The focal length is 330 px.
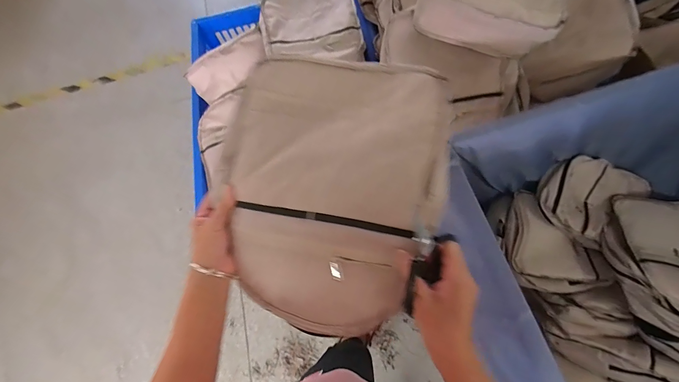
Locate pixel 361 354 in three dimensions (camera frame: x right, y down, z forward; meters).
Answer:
(0.055, 0.415, 0.829)

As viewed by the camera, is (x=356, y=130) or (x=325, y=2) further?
(x=325, y=2)

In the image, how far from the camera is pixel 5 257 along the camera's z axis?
4.512 feet

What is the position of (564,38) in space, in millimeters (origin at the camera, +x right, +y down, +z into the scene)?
(552, -373, 800)

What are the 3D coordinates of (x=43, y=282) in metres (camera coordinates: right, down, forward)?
(-1.222, 0.379, 1.349)

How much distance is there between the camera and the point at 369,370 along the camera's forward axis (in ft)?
2.630

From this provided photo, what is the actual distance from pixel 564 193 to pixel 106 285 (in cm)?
178.9

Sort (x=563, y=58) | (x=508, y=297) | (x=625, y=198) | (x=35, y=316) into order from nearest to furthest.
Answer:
(x=508, y=297) < (x=563, y=58) < (x=625, y=198) < (x=35, y=316)

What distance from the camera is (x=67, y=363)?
1325 millimetres

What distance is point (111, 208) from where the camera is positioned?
1477 millimetres

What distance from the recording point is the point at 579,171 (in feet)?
3.219

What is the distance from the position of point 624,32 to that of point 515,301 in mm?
683

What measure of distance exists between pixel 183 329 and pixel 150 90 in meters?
1.667

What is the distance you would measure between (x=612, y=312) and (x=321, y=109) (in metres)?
1.011

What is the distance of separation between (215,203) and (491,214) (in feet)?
3.036

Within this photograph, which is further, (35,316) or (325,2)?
(35,316)

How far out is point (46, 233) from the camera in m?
1.398

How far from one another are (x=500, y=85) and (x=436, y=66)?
0.154 meters

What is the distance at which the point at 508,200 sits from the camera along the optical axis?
3.537ft

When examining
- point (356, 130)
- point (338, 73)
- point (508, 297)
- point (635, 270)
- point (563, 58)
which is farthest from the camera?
point (635, 270)

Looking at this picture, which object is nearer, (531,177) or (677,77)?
(677,77)

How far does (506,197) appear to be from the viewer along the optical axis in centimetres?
108.8

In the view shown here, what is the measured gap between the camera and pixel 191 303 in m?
0.408
